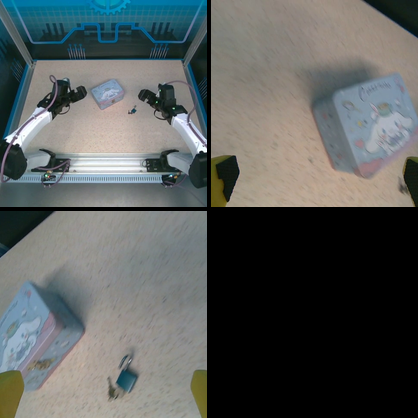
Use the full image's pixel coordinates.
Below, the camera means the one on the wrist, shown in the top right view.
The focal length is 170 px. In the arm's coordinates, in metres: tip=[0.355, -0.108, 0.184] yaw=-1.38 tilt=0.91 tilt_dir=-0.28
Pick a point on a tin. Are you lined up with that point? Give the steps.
Tin: at (373, 124)
Where the gripper would land if lowered vertically: (258, 159)
Error right in the picture ≈ 0.147 m
Error up in the picture ≈ 0.051 m
Picture right, in the arm's axes = (cos(yaw), sin(yaw)) = (cos(-1.38), sin(-1.38)) = (0.190, -0.982)
Picture up, in the arm's axes = (-sin(yaw), cos(yaw)) = (0.982, 0.190)
Move = error right × picture right + error up × picture up = 0.147 × (0.190, -0.982) + 0.051 × (0.982, 0.190) = (0.078, -0.135) m
New position = tip + move = (0.355, -0.108) + (0.078, -0.135) = (0.433, -0.243) m
Distance to move = √(0.078² + (-0.135)²) = 0.156 m
Lined up (within 0.02 m)? 0.156 ≥ 0.02, so no
